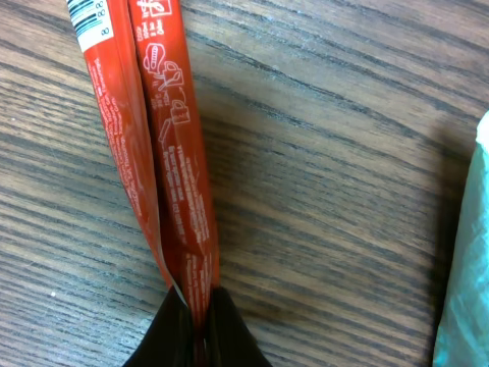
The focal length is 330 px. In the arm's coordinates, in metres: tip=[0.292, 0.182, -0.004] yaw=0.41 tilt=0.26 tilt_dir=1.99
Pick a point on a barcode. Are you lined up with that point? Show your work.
Barcode: pixel (86, 27)
Going straight down, the gripper lands at: (203, 303)
Gap right in the image ~ -0.029 m
Gap up in the image ~ 0.075 m
Image right, in the arm's axes = (cos(yaw), sin(yaw)) = (cos(0.41), sin(0.41)) = (0.917, 0.399)
Image up, in the arm's axes = (-sin(yaw), cos(yaw)) = (-0.399, 0.917)
Move = gap right * image right + gap up * image up = -0.029 * (0.917, 0.399) + 0.075 * (-0.399, 0.917) = (-0.057, 0.057) m
Goal = tip + move = (0.292, 0.182) + (-0.057, 0.057) = (0.235, 0.239) m
Length of the move = sqrt((-0.057)**2 + 0.057**2) = 0.081 m
Lined up (within 0.02 m)? 0.081 >= 0.02, so no
